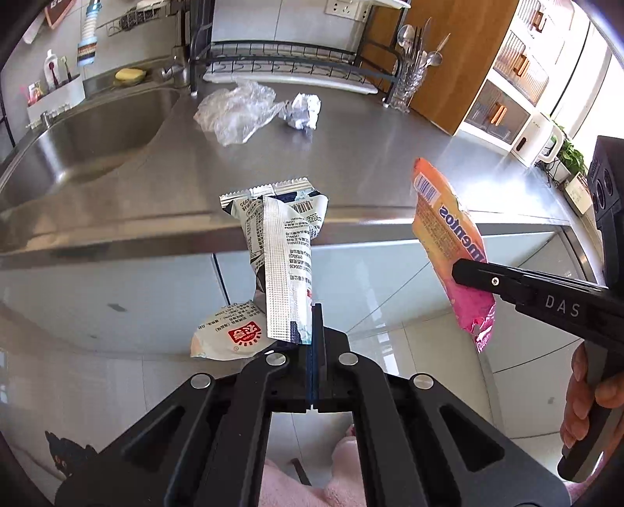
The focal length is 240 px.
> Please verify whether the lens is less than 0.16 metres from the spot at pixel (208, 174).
No.
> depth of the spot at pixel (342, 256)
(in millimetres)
Its depth is about 326 millimetres.
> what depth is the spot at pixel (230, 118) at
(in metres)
Estimated at 0.246 metres.
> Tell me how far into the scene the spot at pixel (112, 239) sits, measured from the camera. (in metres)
The camera is 0.164 metres from the spot at pixel (112, 239).
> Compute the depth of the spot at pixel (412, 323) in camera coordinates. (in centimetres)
105.2 centimetres, roughly.
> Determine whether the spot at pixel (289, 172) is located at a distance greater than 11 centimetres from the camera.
Yes.
